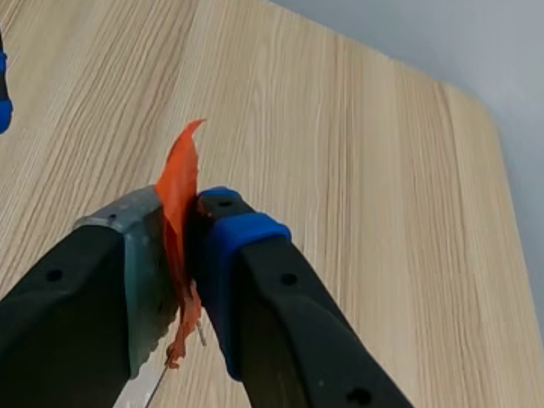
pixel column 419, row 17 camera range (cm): 72
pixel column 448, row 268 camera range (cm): 55
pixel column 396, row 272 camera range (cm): 52
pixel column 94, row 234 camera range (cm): 10
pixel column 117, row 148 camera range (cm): 47
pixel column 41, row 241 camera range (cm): 40
